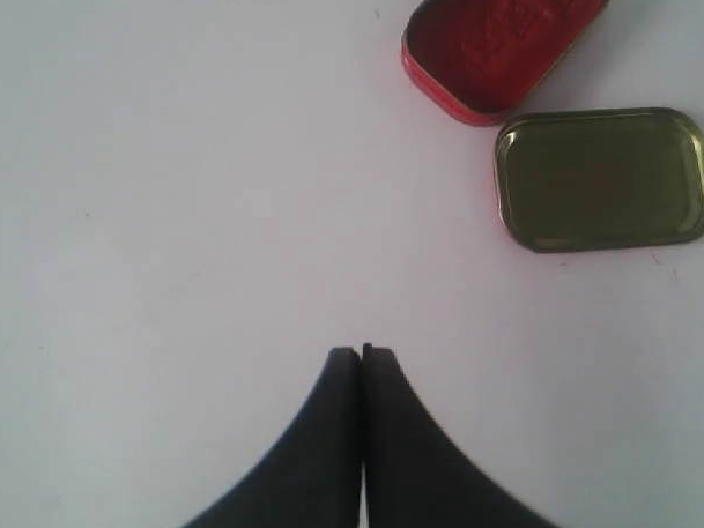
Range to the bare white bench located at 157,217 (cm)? 32.1 cm
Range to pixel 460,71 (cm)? 33.2 cm
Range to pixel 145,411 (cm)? 30.6 cm
